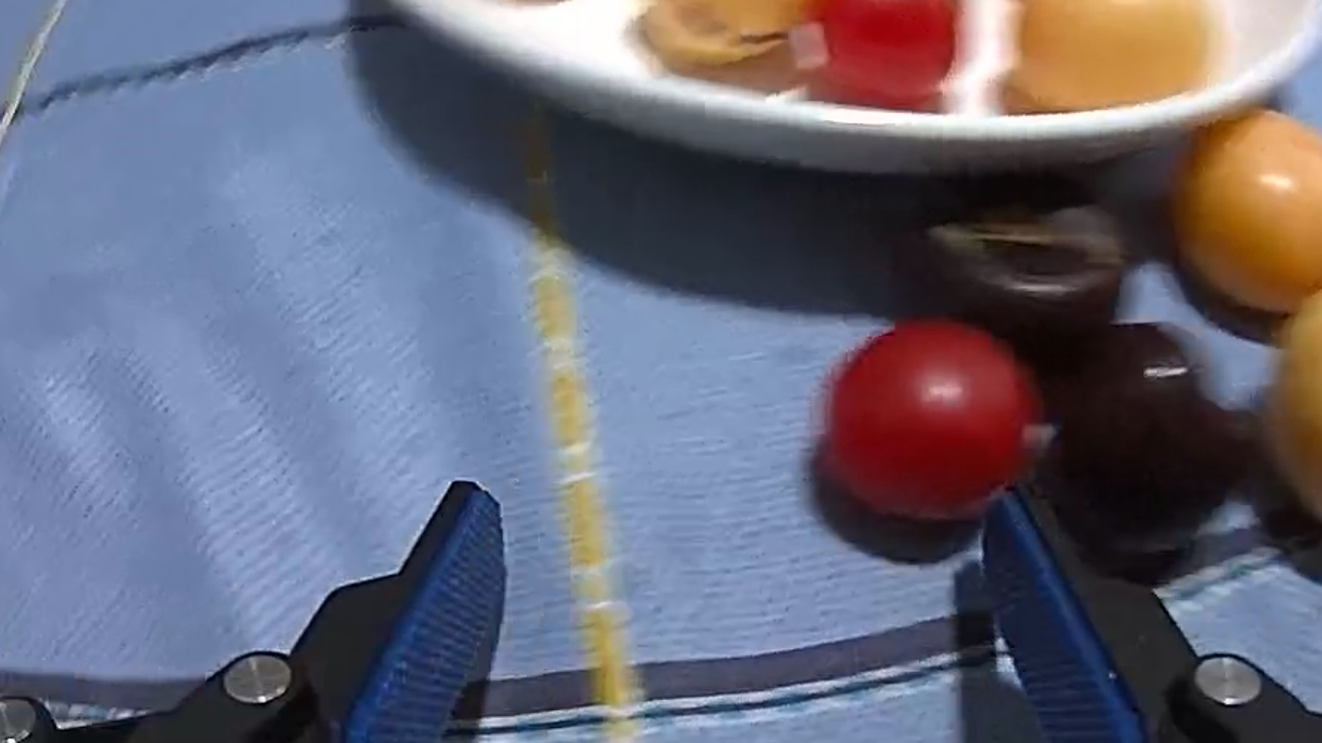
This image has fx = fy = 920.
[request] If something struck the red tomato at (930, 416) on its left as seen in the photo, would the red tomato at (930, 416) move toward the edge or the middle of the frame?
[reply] the edge
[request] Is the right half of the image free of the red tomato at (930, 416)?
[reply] no
